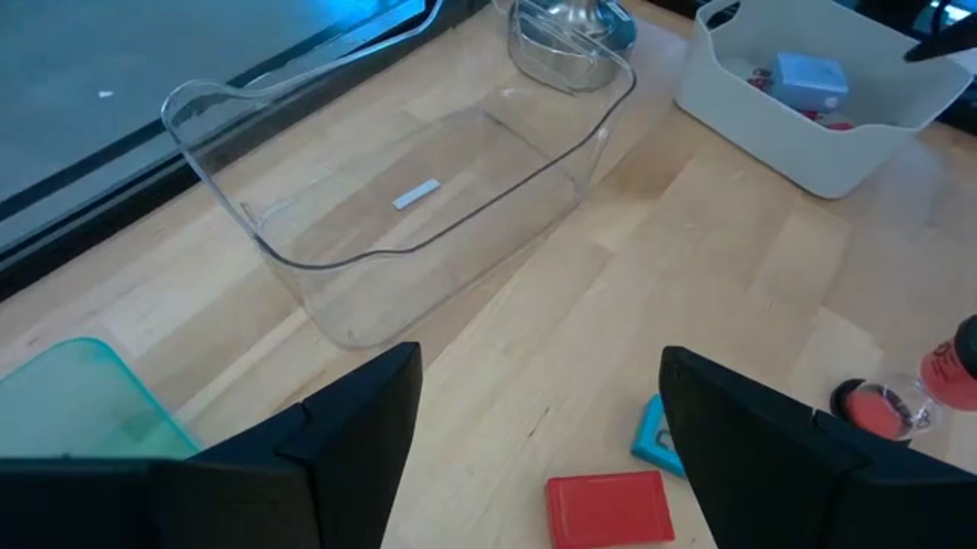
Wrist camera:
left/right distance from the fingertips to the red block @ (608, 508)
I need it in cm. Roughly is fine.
right by 5 cm
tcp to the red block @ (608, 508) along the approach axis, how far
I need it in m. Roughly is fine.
0.10 m
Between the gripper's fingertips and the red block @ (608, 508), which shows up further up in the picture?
the gripper's fingertips
